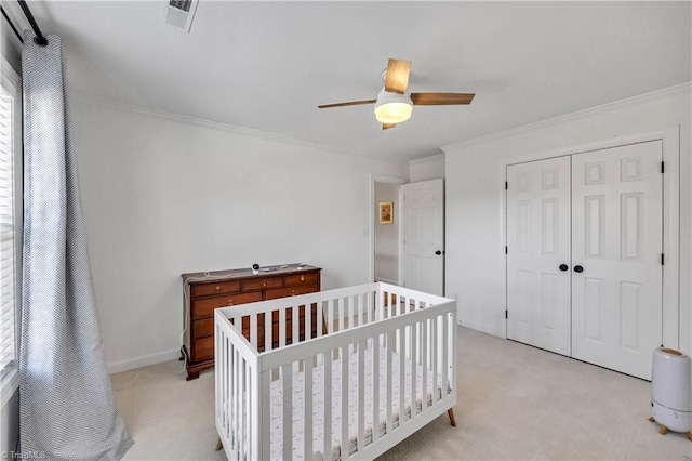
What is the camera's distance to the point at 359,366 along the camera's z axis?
1.43 m

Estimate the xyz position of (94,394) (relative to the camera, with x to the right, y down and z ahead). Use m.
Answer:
(-1.42, 0.92, 1.64)

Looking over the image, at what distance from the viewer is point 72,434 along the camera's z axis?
5.06 feet

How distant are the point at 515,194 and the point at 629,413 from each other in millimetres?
2017

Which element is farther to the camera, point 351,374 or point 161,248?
point 161,248

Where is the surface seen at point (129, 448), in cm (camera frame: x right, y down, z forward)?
(-124, 124, 166)

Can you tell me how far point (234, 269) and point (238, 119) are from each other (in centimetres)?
151

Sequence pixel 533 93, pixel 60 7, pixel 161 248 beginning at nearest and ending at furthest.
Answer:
pixel 60 7, pixel 533 93, pixel 161 248

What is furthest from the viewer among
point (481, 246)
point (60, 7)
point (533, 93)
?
point (481, 246)

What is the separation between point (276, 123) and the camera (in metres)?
2.95

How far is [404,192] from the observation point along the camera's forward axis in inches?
177

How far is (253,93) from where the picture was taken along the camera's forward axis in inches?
89.7

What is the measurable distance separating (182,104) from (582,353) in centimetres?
424

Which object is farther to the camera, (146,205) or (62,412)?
(146,205)

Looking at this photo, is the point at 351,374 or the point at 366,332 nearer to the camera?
the point at 366,332

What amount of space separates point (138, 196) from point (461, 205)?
136 inches

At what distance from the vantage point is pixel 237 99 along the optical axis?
2373 mm

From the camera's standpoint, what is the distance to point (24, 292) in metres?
1.46

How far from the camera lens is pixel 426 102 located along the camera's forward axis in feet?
6.13

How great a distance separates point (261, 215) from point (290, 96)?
1388mm

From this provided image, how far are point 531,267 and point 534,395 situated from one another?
1.32 meters

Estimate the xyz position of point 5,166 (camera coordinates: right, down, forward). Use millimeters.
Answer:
(-1736, -328, 1484)

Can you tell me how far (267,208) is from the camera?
3297mm
